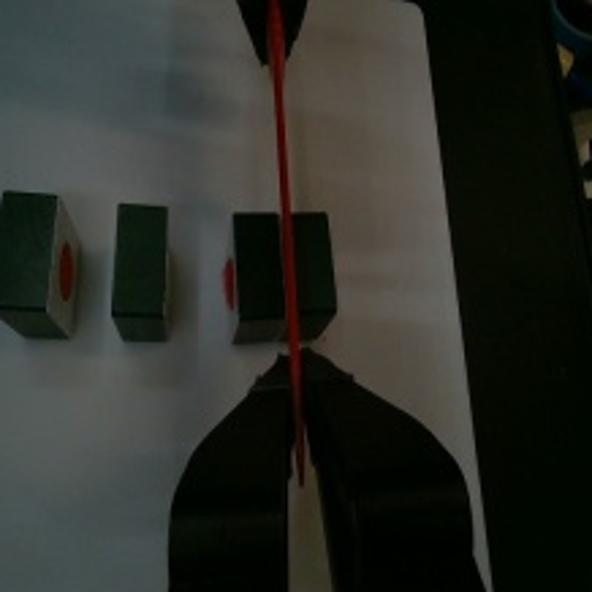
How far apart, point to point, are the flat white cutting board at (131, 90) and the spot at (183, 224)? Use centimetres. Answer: 5.8 cm
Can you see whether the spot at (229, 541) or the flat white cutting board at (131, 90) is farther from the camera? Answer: It's the flat white cutting board at (131, 90).
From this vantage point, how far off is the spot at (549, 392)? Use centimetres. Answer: It's 21.7 cm away.
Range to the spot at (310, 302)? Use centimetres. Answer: Roughly 16.3 cm from the viewpoint.
